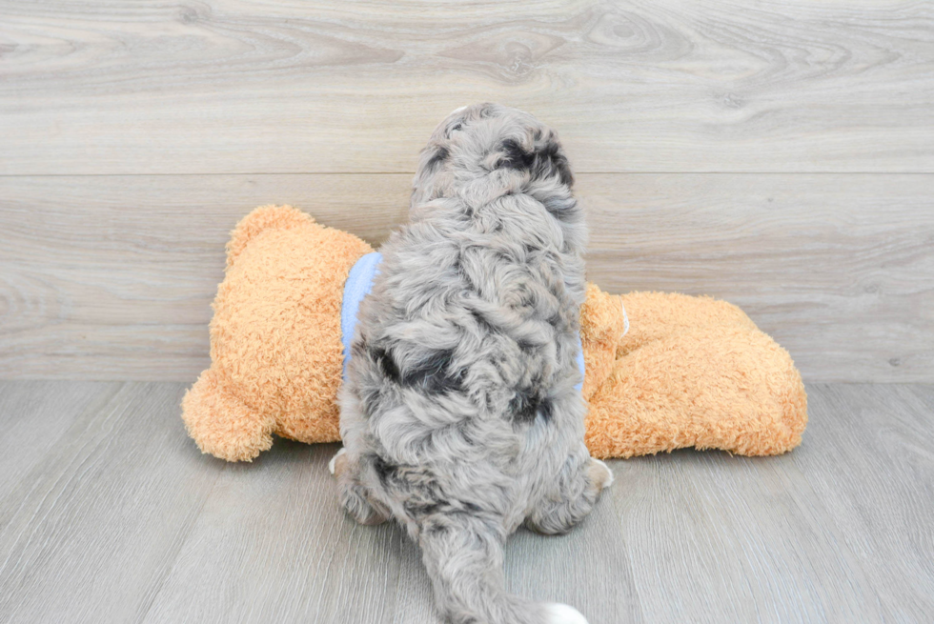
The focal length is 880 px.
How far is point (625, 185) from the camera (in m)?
0.640
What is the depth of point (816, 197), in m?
0.641
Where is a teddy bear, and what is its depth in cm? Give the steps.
Pixel: (620, 363)
Edge pixels: (211, 330), (806, 396)
Apparent span = sqrt((806 - 211)^2 + (396 - 330)^2) = 599 px
True span ≈ 40.0 cm
Distance = focal length * true span / apparent span = 880 * 40.0 / 599 = 58.8 cm
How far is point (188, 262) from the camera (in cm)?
66.4
